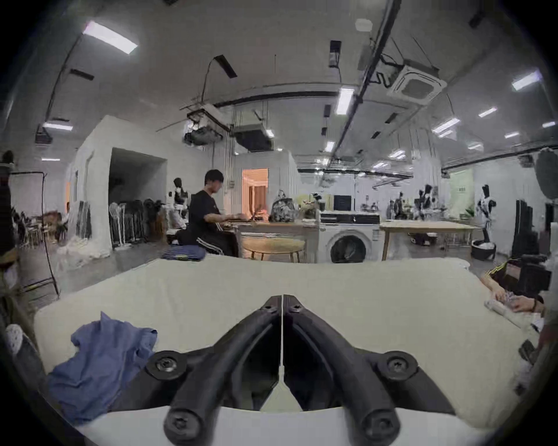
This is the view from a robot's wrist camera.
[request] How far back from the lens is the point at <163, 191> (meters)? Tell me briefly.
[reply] Looking through the camera, the point at <163, 191> is about 4.16 m away.
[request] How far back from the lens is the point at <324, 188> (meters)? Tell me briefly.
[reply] Looking through the camera, the point at <324, 188> is about 8.07 m away.
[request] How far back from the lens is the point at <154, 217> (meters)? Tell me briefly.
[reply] Looking through the camera, the point at <154, 217> is about 3.68 m away.
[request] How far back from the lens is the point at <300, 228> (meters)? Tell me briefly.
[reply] Looking through the camera, the point at <300, 228> is about 1.60 m away.
